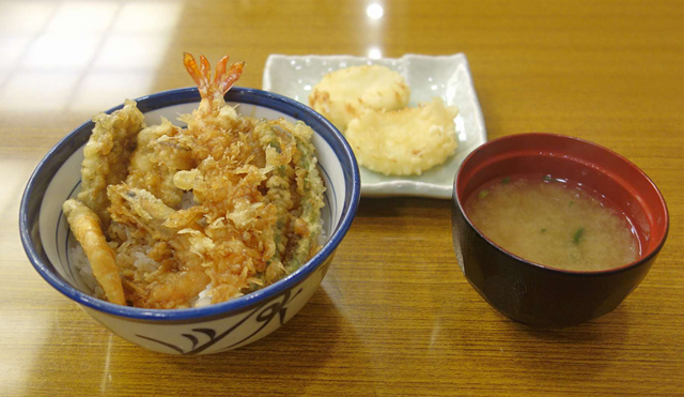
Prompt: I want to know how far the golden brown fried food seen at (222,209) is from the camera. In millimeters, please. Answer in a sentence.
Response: The golden brown fried food seen at (222,209) lies at roughly 323 millimeters from the camera.

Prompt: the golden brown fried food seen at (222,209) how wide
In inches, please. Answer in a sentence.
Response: From the image, the width of the golden brown fried food seen at (222,209) is estimated at 4.6 inches.

